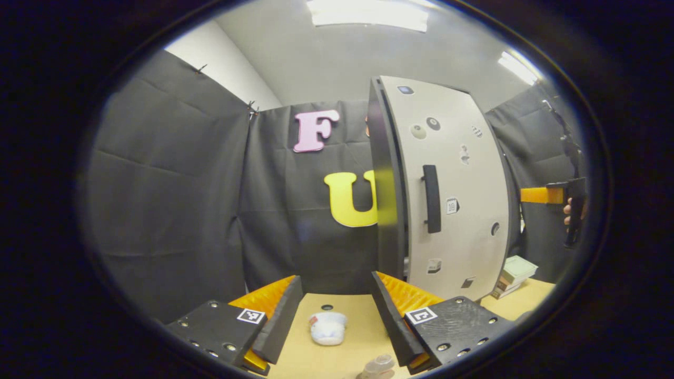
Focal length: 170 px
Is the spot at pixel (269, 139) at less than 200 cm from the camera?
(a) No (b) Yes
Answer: b
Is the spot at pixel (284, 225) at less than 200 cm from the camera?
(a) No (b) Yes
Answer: b
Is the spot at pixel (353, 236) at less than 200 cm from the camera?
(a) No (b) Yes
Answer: b
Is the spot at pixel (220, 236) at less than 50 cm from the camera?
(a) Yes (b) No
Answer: b
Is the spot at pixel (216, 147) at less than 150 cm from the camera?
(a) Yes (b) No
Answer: a
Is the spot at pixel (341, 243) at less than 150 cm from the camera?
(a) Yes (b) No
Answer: a
